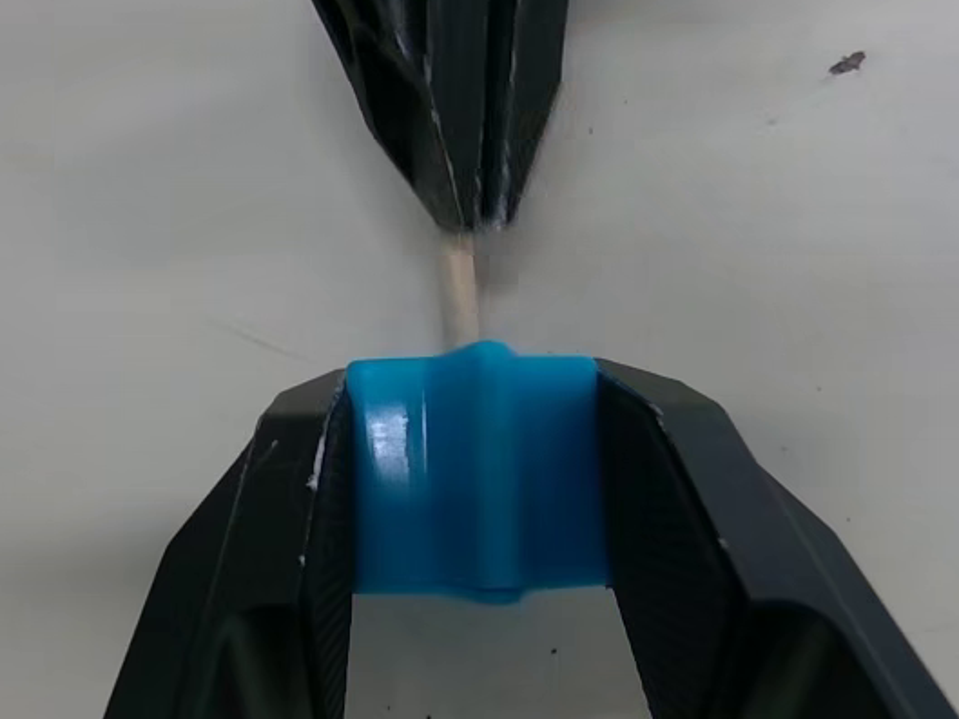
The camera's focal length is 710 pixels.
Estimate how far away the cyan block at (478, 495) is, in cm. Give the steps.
True span: about 2.9 cm
Opposite edges: (473, 345), (483, 602)
Span in the image = sqrt((483 - 473)^2 + (602 - 345)^2) = 257 px
Distance = focal length * true span / span in the image = 710 * 2.9 / 257 = 8.0 cm
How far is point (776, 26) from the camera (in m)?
0.121
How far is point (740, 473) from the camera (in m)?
0.066
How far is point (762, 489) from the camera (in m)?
0.064
